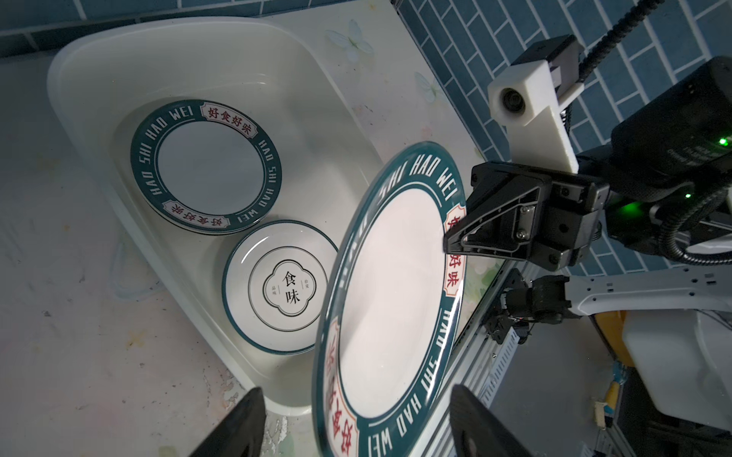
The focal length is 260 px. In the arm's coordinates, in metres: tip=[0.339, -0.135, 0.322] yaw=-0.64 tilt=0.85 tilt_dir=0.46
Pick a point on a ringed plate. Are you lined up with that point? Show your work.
Ringed plate: pixel (283, 288)
Spot straight below the gripper: (338, 390)
Gap right in the image ≈ 0.034 m (as if seen from straight overhead; perspective puts the point's pixel left of the landing spot)
Gap up in the image ≈ 0.074 m
Image right, in the arm's axes = (cos(yaw), sin(yaw)) = (cos(-0.64), sin(-0.64)) = (0.802, -0.597)
Image up, in the arm's axes = (-sin(yaw), cos(yaw)) = (0.597, 0.802)
Move = gap right × image right + gap up × image up = 0.034 × (0.802, -0.597) + 0.074 × (0.597, 0.802) = (0.071, 0.039) m
New position = tip + move = (0.339, -0.135) + (0.071, 0.039) = (0.410, -0.096) m
Length of the move = √(0.071² + 0.039²) = 0.081 m
Lined up (within 0.02 m)? 0.081 ≥ 0.02, so no
